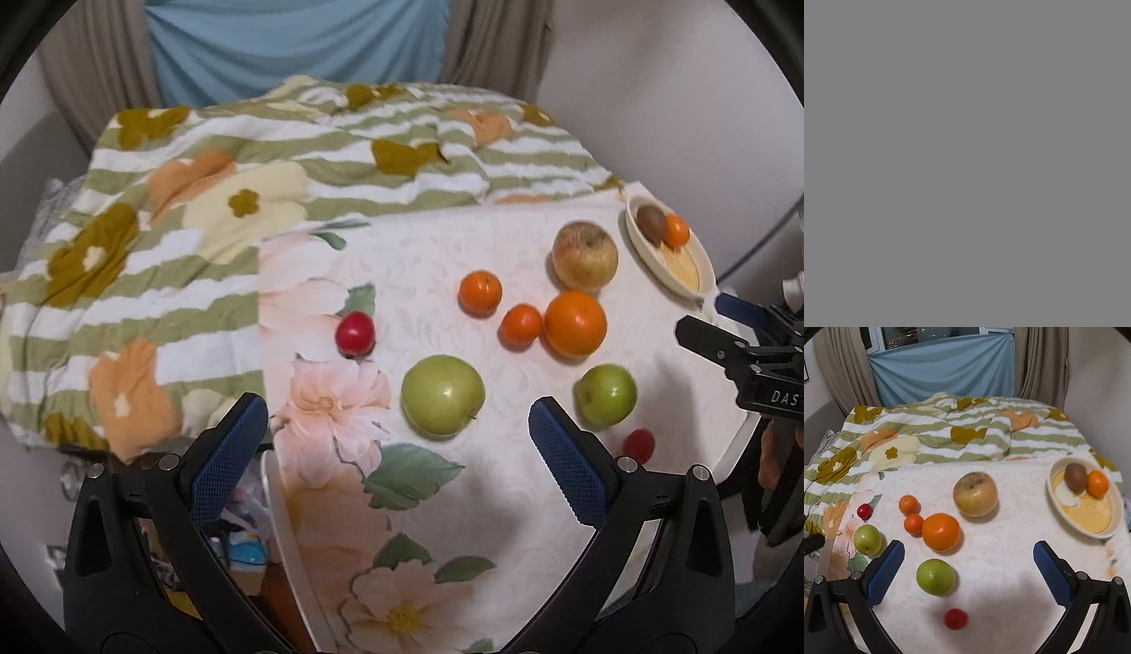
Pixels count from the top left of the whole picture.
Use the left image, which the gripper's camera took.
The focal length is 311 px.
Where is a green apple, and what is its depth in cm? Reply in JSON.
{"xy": [443, 393], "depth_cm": 18.2}
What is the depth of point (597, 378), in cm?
20.0
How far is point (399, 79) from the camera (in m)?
1.197
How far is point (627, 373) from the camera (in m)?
0.193
